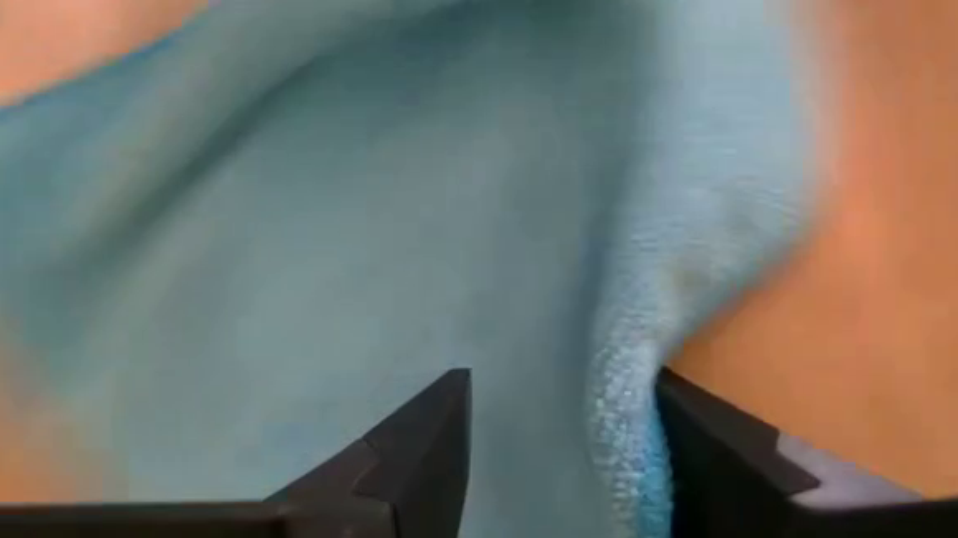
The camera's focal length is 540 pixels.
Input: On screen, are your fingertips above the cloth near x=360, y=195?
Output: No.
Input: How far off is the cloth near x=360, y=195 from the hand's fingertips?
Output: 0.078 m.
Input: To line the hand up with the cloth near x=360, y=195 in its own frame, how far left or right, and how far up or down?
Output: Left: 0.050 m, up: 0.031 m.
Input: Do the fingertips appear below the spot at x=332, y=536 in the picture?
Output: No.
